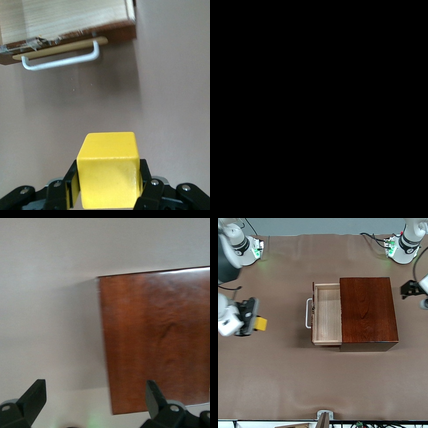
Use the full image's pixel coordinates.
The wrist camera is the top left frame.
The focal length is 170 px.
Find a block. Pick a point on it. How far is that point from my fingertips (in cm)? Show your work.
Where the fingertips would meet: pixel (110, 167), depth ≈ 16.4 cm
Block: pixel (107, 169), depth ≈ 13.3 cm
Forward = object depth − fingertip depth = 13.3 − 16.4 = -3.1 cm
Right of the fingertips ≈ 0.0 cm
Down from the fingertips ≈ -1.0 cm
Straight-line distance = √(forward² + right² + down²) = √((-3.1)² + 0.0² + (-1.0)²) = 3.3 cm
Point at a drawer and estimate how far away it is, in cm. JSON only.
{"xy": [59, 18], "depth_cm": 37.7}
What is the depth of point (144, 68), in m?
0.46
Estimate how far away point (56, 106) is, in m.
0.50
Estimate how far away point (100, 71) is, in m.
0.48
